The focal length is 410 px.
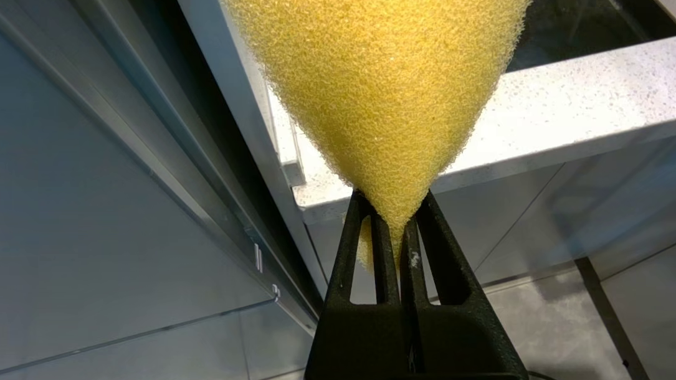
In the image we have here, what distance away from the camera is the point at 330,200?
354 mm

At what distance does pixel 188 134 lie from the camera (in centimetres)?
22.7

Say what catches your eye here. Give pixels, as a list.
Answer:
- yellow sponge (382, 73)

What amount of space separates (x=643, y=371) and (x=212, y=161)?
3.728 ft

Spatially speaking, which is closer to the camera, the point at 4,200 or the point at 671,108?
the point at 4,200

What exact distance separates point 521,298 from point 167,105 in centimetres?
108.8

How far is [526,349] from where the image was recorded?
3.316 feet

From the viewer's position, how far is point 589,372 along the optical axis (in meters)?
0.97

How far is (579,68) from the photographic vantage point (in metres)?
0.42

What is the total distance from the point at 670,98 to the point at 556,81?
0.376ft

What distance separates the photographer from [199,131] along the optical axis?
9.51 inches

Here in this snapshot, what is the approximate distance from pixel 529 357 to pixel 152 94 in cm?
109.8

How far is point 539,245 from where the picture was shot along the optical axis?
2.435 feet

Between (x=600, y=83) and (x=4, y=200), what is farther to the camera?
(x=600, y=83)

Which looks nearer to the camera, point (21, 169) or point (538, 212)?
point (21, 169)

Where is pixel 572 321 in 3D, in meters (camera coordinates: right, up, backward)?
(0.616, -0.345, -1.023)

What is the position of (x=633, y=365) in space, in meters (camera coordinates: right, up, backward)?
(0.726, -0.432, -0.943)

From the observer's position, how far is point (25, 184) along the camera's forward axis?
16.4 cm
